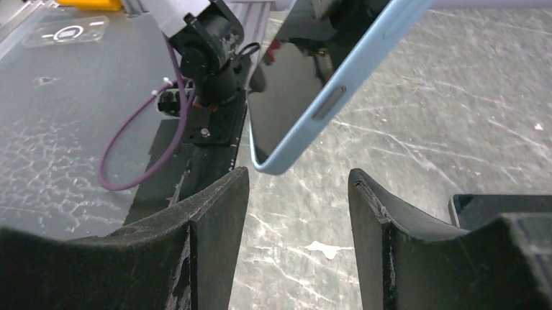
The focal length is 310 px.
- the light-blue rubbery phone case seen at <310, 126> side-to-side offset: Right: 0.6 cm.
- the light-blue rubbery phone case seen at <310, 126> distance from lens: 12.6 cm.
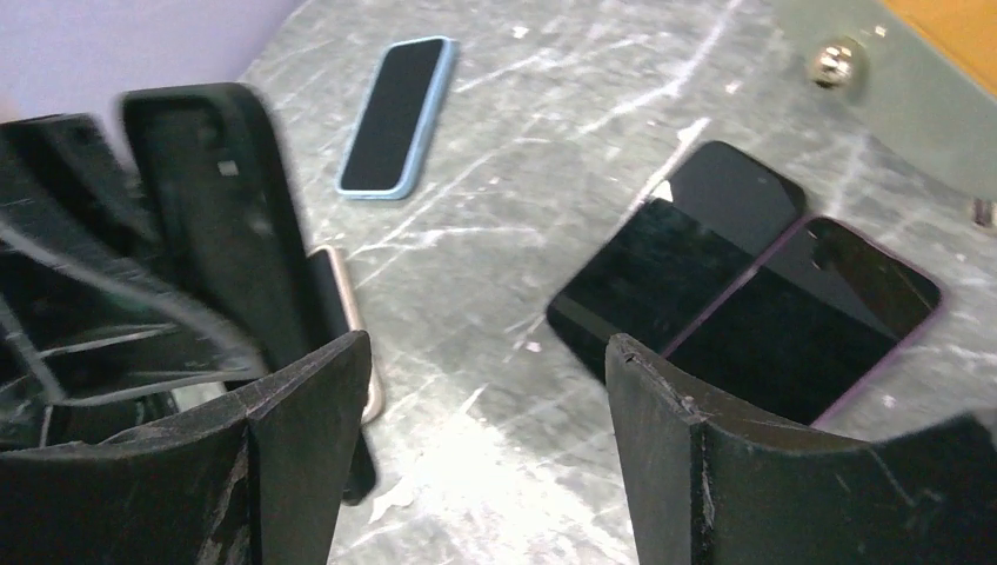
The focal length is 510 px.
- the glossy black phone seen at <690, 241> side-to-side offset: Right: 10.8 cm.
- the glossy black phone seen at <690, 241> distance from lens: 28.5 cm.
